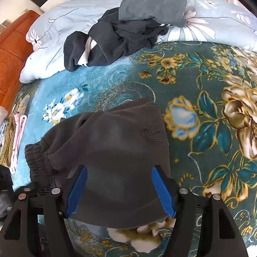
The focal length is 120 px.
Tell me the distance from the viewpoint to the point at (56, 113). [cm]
Close to 34.5cm.
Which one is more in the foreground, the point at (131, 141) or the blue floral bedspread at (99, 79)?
That's the point at (131, 141).
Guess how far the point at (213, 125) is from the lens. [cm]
About 17.5cm.
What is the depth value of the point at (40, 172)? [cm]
I'd estimate 13.8cm.
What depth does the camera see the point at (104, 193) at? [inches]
5.5in.
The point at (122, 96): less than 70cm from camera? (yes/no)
Yes
